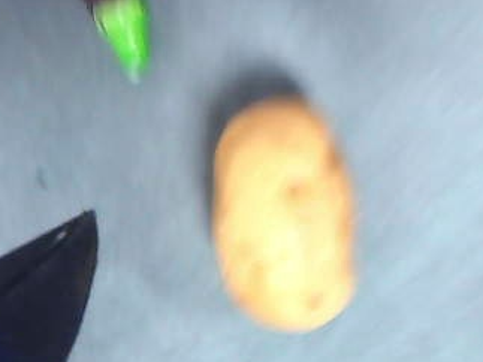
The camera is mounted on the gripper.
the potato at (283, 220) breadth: 0.05 metres
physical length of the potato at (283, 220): 0.09 metres
